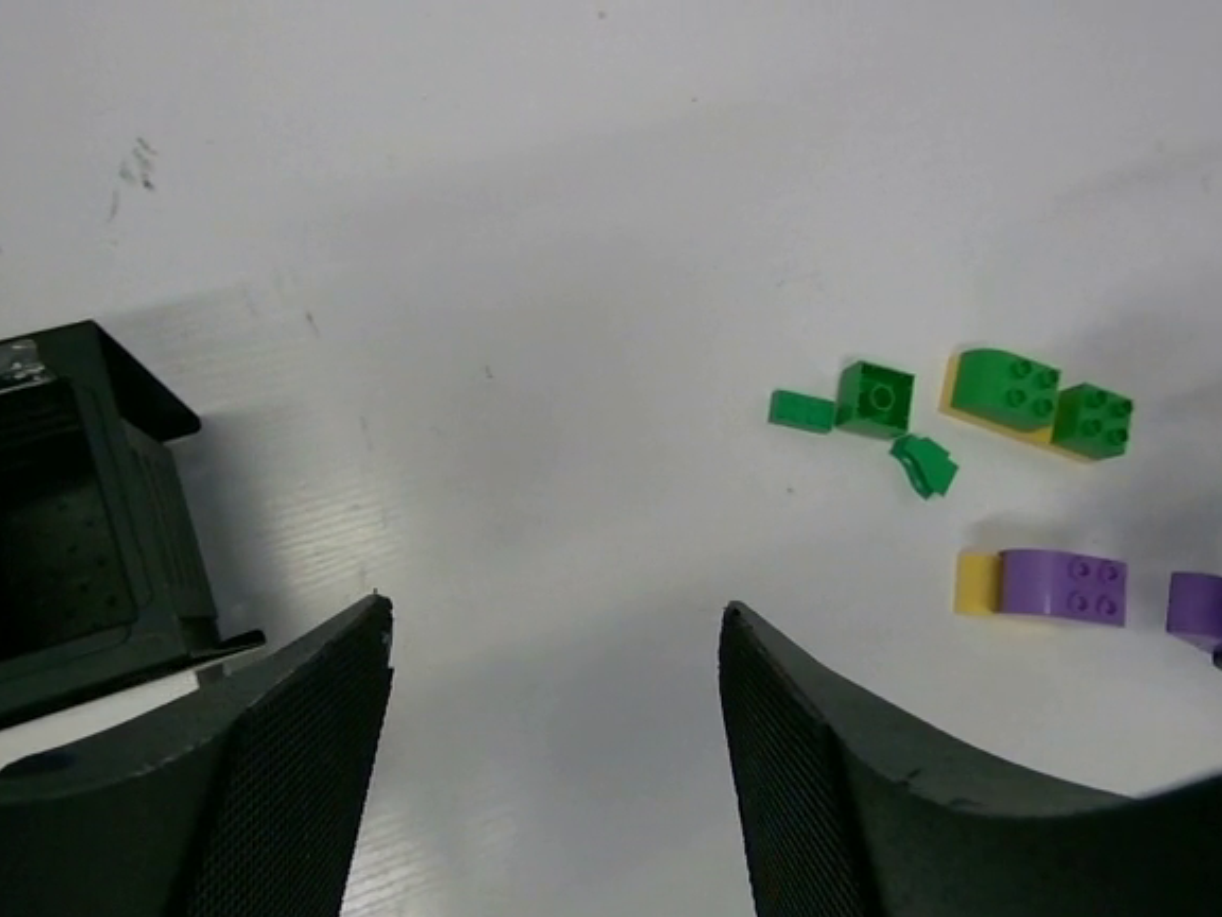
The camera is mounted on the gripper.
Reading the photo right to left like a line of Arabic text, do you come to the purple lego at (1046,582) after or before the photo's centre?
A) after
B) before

B

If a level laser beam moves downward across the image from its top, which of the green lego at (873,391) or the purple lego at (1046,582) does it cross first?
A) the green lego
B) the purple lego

A

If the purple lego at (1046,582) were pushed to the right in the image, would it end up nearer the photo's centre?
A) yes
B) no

B

